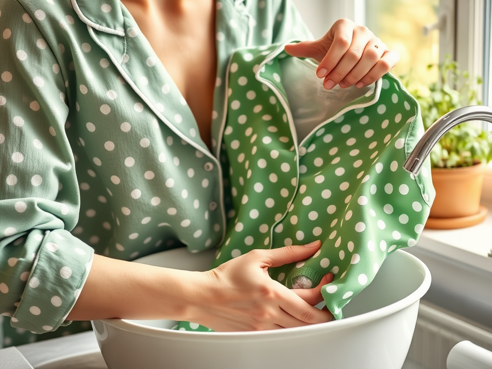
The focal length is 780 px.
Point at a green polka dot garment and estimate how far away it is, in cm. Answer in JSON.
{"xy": [321, 177], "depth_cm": 107.7}
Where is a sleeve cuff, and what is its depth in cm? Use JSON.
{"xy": [54, 283], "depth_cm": 90.9}
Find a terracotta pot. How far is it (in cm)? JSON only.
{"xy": [457, 191], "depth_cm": 138.4}
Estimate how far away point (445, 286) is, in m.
1.335
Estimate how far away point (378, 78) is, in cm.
106.5
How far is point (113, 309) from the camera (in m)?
0.929
